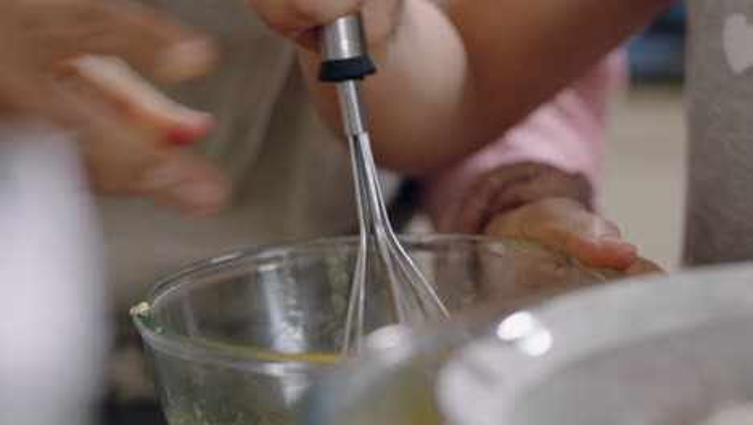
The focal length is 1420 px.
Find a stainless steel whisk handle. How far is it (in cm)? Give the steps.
Pixel: (346, 68)
Endpoints: (340, 18), (356, 136)
Apparent size = √((356 − 340)² + (136 − 18)²) = 119 px
True size ≈ 6.1 cm
Depth = focal length × true size ÷ apparent size = 1420 × 6.1 ÷ 119 = 72.8 cm
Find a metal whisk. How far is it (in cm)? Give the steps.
Pixel: (370, 195)
Endpoints: (338, 21), (399, 321)
Apparent size = √((399 − 338)² + (321 − 21)²) = 306 px
True size ≈ 15.8 cm
Depth = focal length × true size ÷ apparent size = 1420 × 15.8 ÷ 306 = 73.3 cm
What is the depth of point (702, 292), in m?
0.539
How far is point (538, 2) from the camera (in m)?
0.960
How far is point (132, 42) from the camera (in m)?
0.633
